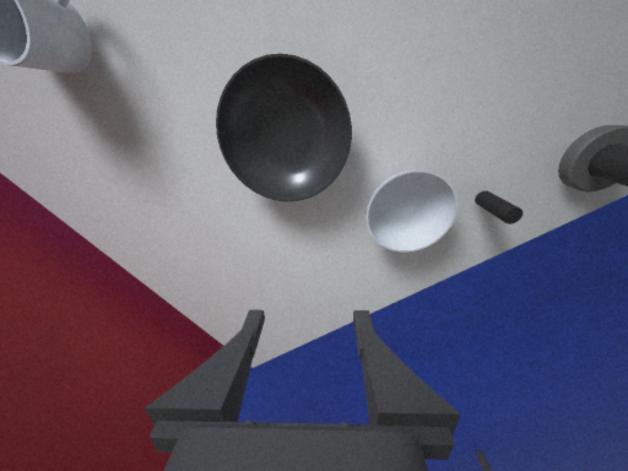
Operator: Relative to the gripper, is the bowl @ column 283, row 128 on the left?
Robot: Yes
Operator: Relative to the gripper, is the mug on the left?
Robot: Yes
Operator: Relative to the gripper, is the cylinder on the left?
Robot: No
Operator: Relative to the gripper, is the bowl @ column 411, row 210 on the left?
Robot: No
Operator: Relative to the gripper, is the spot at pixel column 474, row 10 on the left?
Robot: No
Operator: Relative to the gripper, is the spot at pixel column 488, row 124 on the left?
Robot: No
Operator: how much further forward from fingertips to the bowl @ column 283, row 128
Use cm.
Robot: 26.7 cm
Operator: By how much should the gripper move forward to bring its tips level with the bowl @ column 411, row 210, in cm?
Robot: 26.9 cm
